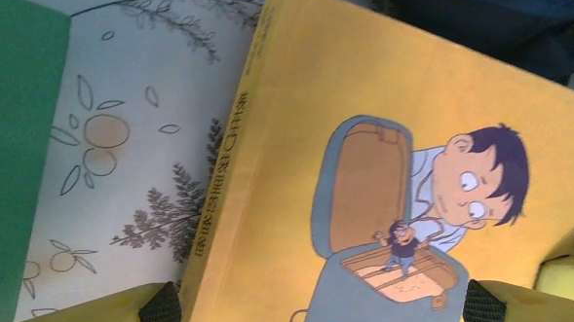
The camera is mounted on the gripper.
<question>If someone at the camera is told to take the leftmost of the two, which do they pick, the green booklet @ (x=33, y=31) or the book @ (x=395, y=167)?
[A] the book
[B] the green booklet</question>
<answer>B</answer>
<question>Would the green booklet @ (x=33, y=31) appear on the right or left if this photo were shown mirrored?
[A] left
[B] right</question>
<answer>B</answer>
